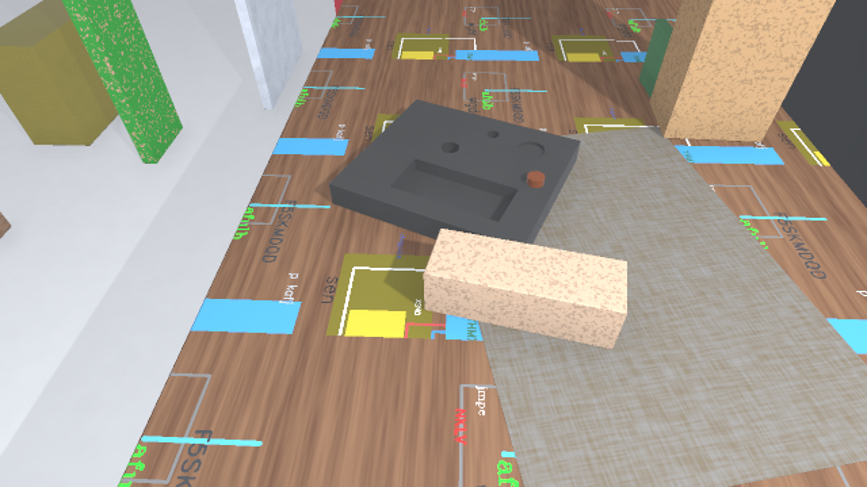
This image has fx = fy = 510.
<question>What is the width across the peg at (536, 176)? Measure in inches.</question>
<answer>0.6</answer>
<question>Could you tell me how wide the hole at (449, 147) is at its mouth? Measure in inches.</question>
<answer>0.7</answer>
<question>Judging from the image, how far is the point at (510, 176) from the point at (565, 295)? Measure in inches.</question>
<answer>6.0</answer>
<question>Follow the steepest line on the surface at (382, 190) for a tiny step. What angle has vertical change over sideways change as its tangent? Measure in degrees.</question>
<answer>0</answer>
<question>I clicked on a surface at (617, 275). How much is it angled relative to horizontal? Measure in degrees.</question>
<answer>0</answer>
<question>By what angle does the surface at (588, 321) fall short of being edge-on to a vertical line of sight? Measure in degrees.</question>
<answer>0</answer>
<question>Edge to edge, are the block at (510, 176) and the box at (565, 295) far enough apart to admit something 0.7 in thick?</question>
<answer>no</answer>
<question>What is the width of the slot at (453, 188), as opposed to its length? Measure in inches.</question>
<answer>1.8</answer>
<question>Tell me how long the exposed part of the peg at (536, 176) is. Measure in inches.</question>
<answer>0.3</answer>
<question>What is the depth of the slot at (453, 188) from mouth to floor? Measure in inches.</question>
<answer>0.5</answer>
